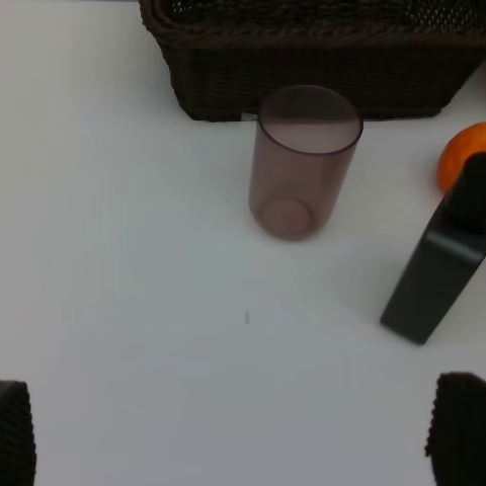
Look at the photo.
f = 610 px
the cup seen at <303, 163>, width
6.2cm.
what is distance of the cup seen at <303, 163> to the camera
38.6cm.
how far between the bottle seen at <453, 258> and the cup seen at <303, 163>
10.6cm.
